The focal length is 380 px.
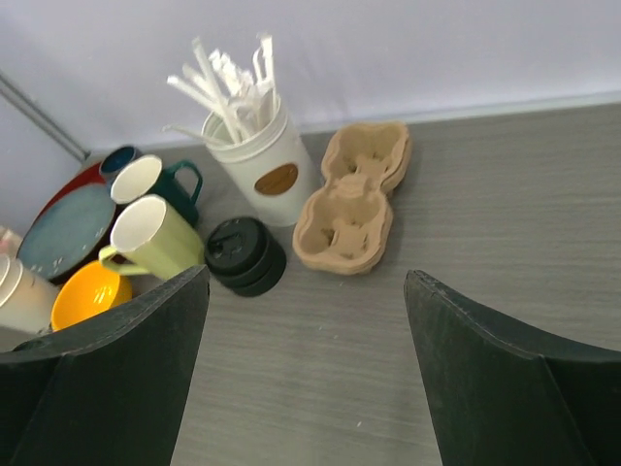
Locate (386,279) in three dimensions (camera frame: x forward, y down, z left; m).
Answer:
(0.435, 0.053, -0.085)

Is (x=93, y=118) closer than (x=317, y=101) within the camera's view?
No

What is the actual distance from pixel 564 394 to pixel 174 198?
0.549 metres

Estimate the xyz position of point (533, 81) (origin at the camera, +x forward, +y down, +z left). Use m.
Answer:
(0.500, -0.201, -0.294)

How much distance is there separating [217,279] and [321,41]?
35.7cm

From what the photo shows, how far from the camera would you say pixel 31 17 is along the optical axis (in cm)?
62.4

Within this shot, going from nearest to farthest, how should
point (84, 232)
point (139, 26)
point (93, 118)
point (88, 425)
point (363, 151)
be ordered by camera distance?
point (88, 425)
point (363, 151)
point (139, 26)
point (84, 232)
point (93, 118)

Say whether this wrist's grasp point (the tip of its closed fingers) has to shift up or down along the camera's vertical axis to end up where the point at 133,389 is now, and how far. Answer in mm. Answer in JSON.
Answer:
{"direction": "down", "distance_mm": 19}

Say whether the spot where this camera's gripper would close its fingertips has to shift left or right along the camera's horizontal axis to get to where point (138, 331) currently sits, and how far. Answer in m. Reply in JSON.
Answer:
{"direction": "left", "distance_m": 0.039}

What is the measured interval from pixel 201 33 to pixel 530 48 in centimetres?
45.5

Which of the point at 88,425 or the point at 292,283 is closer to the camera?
the point at 88,425

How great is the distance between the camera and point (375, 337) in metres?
0.402

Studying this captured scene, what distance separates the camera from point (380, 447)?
344mm

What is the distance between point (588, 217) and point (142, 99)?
2.407 feet

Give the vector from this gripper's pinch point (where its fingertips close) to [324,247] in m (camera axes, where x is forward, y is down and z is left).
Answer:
(0.312, 0.000, -0.018)

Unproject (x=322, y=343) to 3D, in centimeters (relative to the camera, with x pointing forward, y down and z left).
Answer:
(41.9, 12.2, -1.2)

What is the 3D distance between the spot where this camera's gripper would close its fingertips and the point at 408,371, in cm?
27.0

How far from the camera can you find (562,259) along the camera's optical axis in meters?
0.379

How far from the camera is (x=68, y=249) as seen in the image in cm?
66.3

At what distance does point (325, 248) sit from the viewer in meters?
0.461

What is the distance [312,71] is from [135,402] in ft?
1.858

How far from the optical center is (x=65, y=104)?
2.587 ft

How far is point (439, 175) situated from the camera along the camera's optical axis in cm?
48.9

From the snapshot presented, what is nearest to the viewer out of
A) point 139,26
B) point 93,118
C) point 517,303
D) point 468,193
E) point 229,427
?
point 517,303

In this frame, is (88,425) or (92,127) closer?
(88,425)

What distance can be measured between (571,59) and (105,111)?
0.811 metres

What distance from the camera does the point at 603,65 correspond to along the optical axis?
46.3 centimetres
